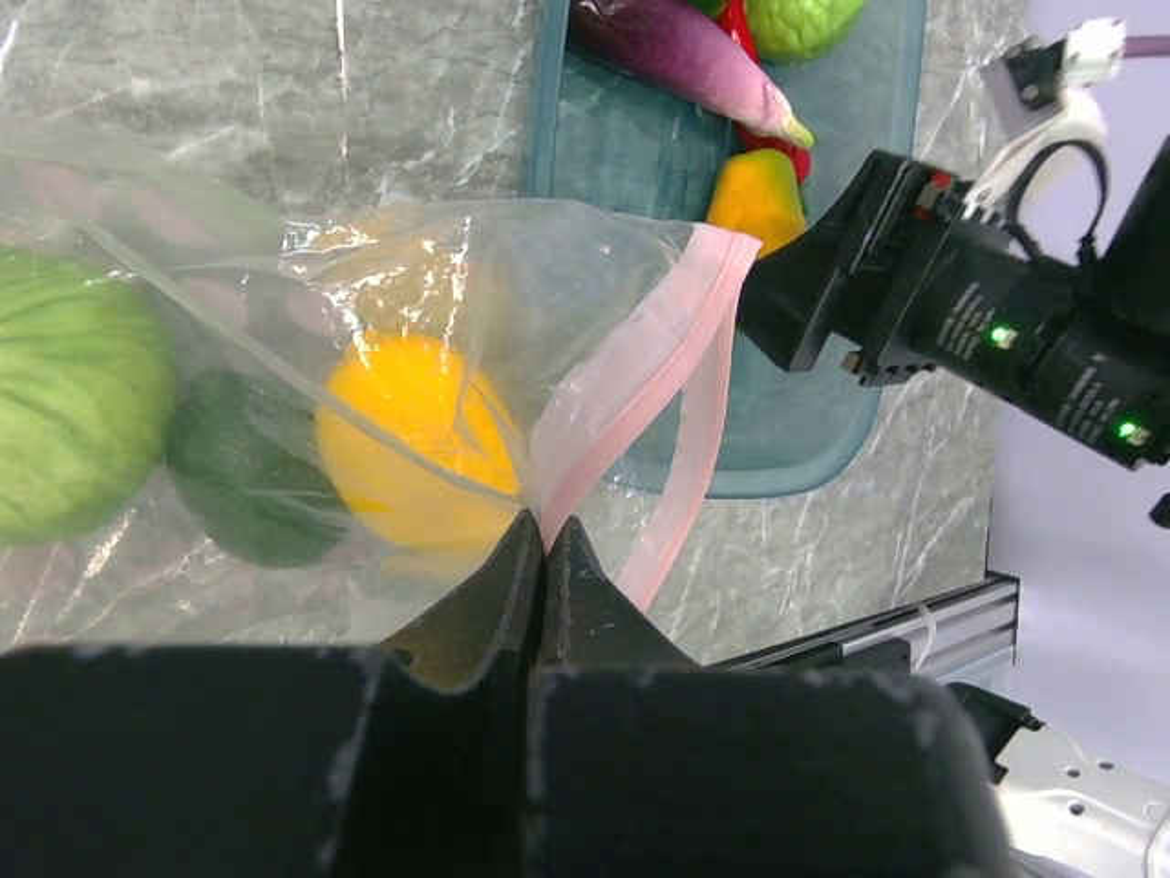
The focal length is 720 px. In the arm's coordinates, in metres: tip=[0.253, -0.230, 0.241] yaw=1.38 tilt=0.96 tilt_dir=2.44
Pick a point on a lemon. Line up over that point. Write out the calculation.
Lemon: pixel (408, 383)
Spot straight below the gripper: (360, 466)
Gap right in the picture ~ 0.015 m
Gap up in the picture ~ 0.030 m
Picture right, in the arm's axes = (cos(yaw), sin(yaw)) = (cos(1.38), sin(1.38)) = (0.190, 0.982)
Picture up, in the arm's axes = (-sin(yaw), cos(yaw)) = (-0.982, 0.190)
Move = gap right * picture right + gap up * picture up = 0.015 * (0.190, 0.982) + 0.030 * (-0.982, 0.190) = (-0.027, 0.020) m
New position = tip + move = (0.253, -0.230) + (-0.027, 0.020) = (0.226, -0.210) m
Length of the move = sqrt((-0.027)**2 + 0.020**2) = 0.034 m
Already lined up (within 0.02 m)? 0.034 >= 0.02, so no
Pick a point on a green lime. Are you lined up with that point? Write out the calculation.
Green lime: pixel (790, 28)
Spot straight below the gripper: (360, 466)
Gap right in the picture ~ 0.256 m
Gap up in the picture ~ 0.235 m
Picture right, in the arm's axes = (cos(yaw), sin(yaw)) = (cos(1.38), sin(1.38)) = (0.190, 0.982)
Picture up, in the arm's axes = (-sin(yaw), cos(yaw)) = (-0.982, 0.190)
Move = gap right * picture right + gap up * picture up = 0.256 * (0.190, 0.982) + 0.235 * (-0.982, 0.190) = (-0.182, 0.296) m
New position = tip + move = (0.253, -0.230) + (-0.182, 0.296) = (0.071, 0.066) m
Length of the move = sqrt((-0.182)**2 + 0.296**2) = 0.347 m
Lined up (within 0.02 m)? 0.347 >= 0.02, so no
